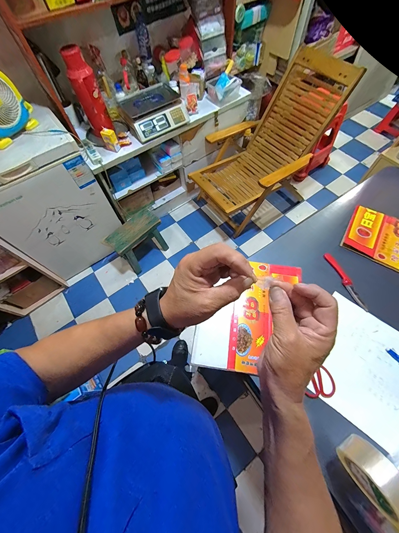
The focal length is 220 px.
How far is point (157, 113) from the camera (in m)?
1.284
